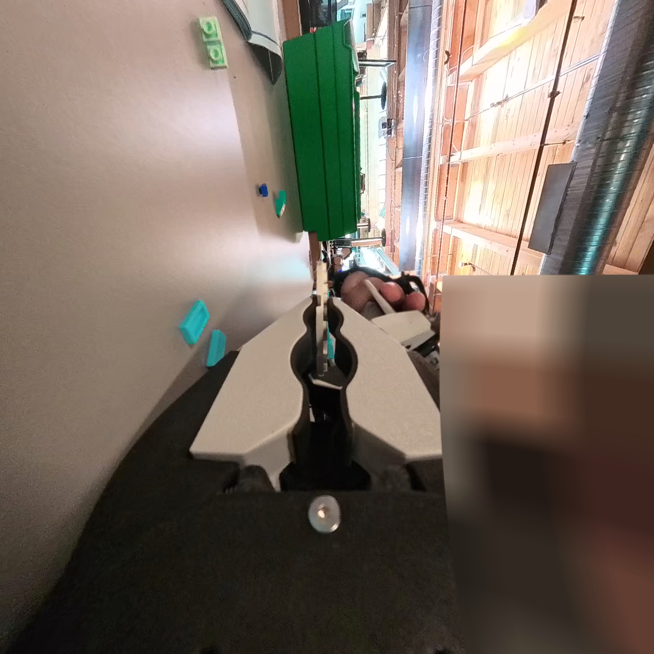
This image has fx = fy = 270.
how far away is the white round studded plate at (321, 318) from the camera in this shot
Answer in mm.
The depth is 126 millimetres.
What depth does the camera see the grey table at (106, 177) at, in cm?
Somewhere near 6.6 centimetres.
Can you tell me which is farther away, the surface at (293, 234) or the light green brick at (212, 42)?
The surface at (293, 234) sits farther back.
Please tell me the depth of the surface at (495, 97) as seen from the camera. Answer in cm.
430.9 centimetres or so.
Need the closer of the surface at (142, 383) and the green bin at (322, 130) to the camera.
The surface at (142, 383) sits closer.
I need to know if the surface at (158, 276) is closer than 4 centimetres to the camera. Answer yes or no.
no
